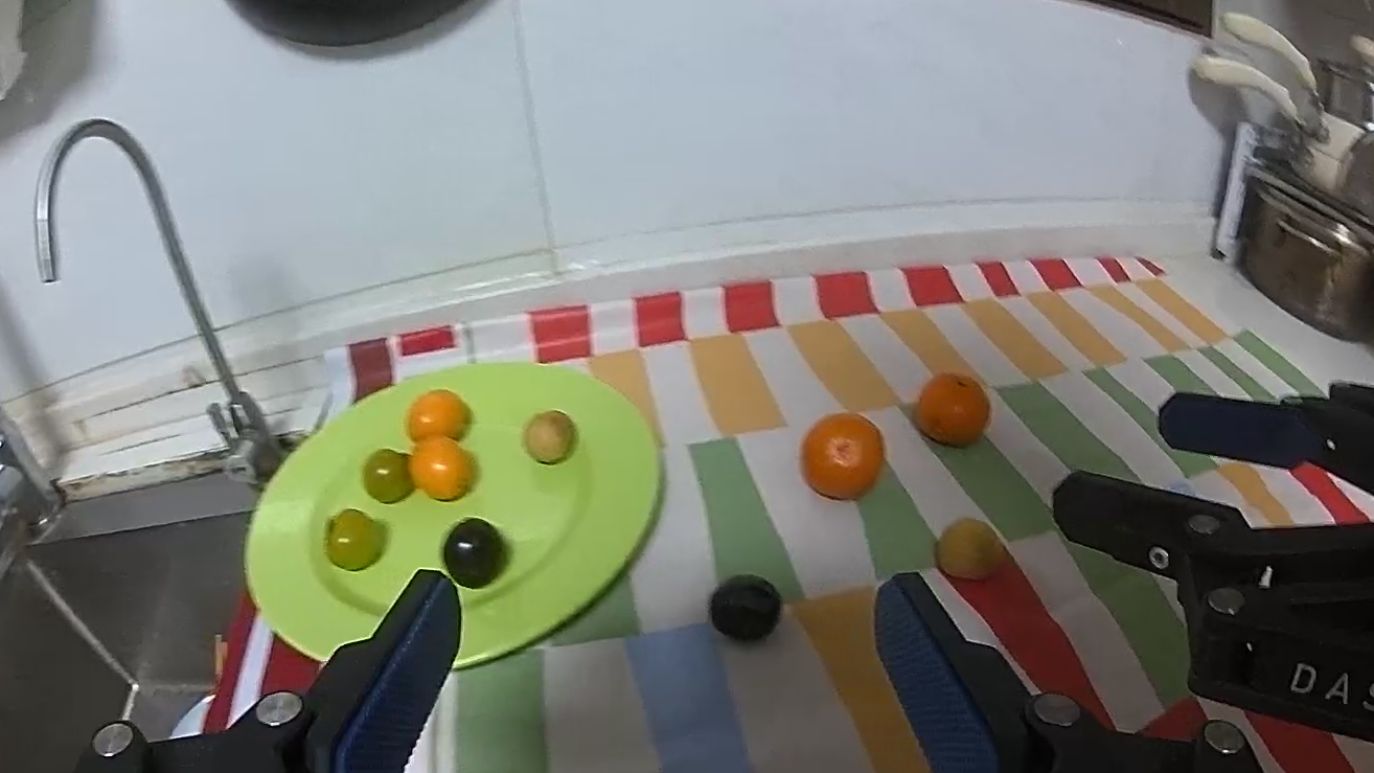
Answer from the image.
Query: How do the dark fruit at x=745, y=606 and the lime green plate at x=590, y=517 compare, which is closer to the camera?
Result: The dark fruit.
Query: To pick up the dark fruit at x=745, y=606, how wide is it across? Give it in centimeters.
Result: Approximately 2.8 cm.
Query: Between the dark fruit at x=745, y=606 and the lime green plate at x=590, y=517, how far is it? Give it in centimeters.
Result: Approximately 9.1 cm.
